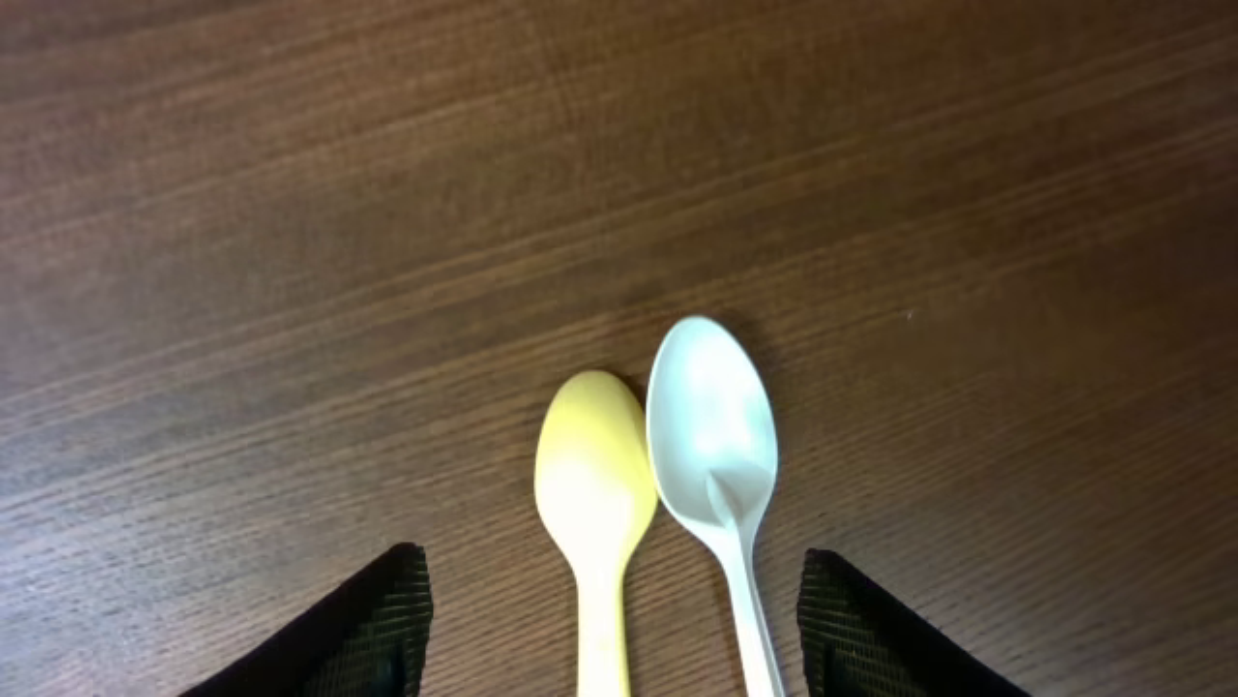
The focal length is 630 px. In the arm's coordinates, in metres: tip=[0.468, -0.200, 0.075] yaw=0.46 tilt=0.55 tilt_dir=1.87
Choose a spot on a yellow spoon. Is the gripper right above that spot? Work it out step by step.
Yellow spoon: pixel (594, 490)
Where the gripper would land: (586, 508)
Error right in the picture ≈ 0.001 m
Error up in the picture ≈ 0.005 m
Picture right, in the arm's axes = (cos(yaw), sin(yaw)) = (cos(0.46), sin(0.46)) = (0.896, 0.444)
Picture up, in the arm's axes = (-sin(yaw), cos(yaw)) = (-0.444, 0.896)
Move = error right × picture right + error up × picture up = 0.001 × (0.896, 0.444) + 0.005 × (-0.444, 0.896) = (-0.001, 0.005) m
Goal = tip + move = (0.468, -0.200) + (-0.001, 0.005) = (0.467, -0.195) m
Distance to move = √((-0.001)² + 0.005²) = 0.005 m
Lined up (within 0.02 m)? 0.005 < 0.02, so yes
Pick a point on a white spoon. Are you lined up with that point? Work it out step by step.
White spoon: pixel (710, 417)
Where the gripper would land: (586, 508)
Error right in the picture ≈ 0.034 m
Error up in the picture ≈ 0.024 m
Picture right, in the arm's axes = (cos(yaw), sin(yaw)) = (cos(0.46), sin(0.46)) = (0.896, 0.444)
Picture up, in the arm's axes = (-sin(yaw), cos(yaw)) = (-0.444, 0.896)
Move = error right × picture right + error up × picture up = 0.034 × (0.896, 0.444) + 0.024 × (-0.444, 0.896) = (0.020, 0.037) m
Goal = tip + move = (0.468, -0.200) + (0.020, 0.037) = (0.488, -0.163) m
Distance to move = √(0.020² + 0.037²) = 0.042 m
Lined up (within 0.02 m)? 0.042 ≥ 0.02, so no
